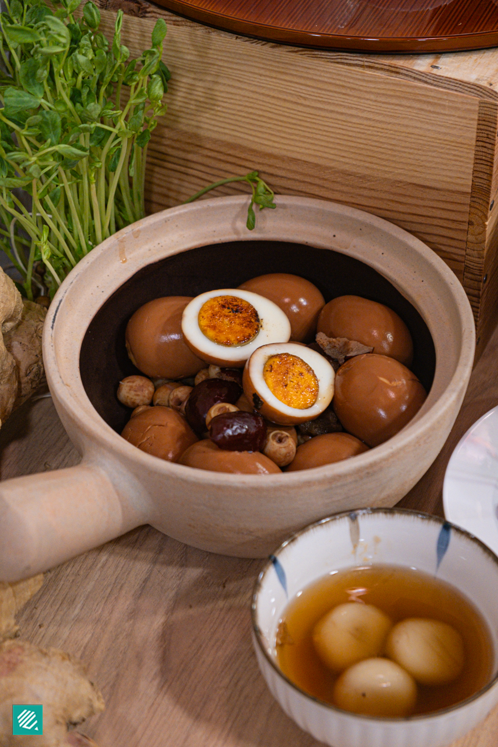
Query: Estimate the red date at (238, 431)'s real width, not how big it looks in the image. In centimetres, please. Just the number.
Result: 1.9
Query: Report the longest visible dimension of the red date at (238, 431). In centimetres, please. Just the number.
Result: 2.7
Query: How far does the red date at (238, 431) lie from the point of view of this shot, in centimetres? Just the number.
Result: 48.6
